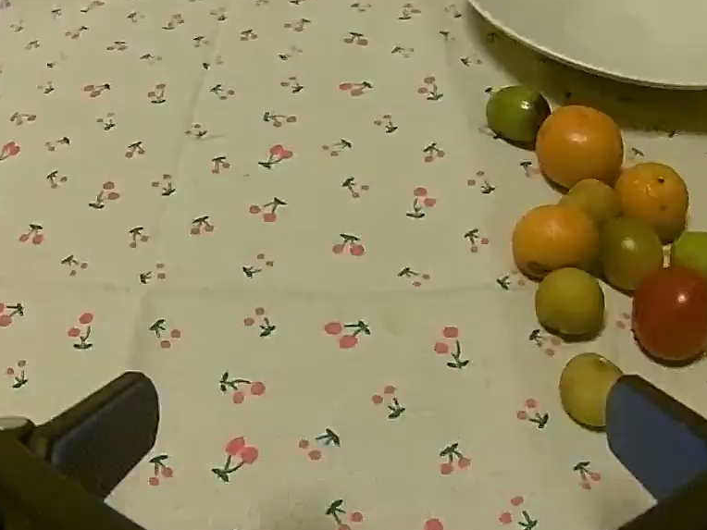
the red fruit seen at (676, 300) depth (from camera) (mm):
244
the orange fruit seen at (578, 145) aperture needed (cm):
4.1
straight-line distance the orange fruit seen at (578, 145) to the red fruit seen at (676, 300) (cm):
8.9
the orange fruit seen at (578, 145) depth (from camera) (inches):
11.9
